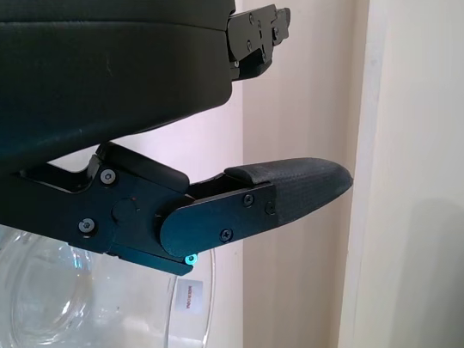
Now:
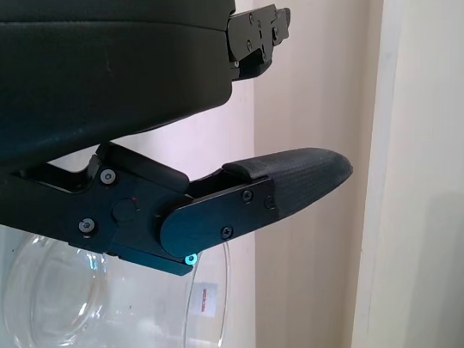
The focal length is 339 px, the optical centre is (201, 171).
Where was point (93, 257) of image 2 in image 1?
[77, 255]
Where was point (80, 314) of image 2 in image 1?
[63, 312]
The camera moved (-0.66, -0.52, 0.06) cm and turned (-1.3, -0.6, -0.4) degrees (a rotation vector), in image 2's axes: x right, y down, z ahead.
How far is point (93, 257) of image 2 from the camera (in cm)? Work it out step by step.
Same point in image 1: (77, 255)
Lens distortion: small
With the camera's turn undone = (77, 255) rotated by (1.3, 0.6, 0.4) degrees = (81, 246)
Shift in x = 81 − 93 = -12 px
Pixels from centre = 81 − 201 = -120 px
Depth = (focal length × move right − pixels from centre × move ahead) / shift = (339 × (-0.66) − (-120) × 0.06) / (-12) = (-223.74 − (-7.2)) / (-12) = -216.54 / (-12) = 18.0 cm
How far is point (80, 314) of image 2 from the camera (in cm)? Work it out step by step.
Same point in image 1: (63, 312)
Lens distortion: small
With the camera's turn undone = (63, 312) rotated by (1.3, 0.6, 0.4) degrees = (67, 302)
Shift in x = 67 − 80 = -13 px
Pixels from centre = 67 − 201 = -134 px
Depth = (focal length × move right − pixels from centre × move ahead) / shift = (339 × (-0.66) − (-134) × 0.06) / (-13) = (-223.74 − (-8.04)) / (-13) = -215.7 / (-13) = 16.6 cm
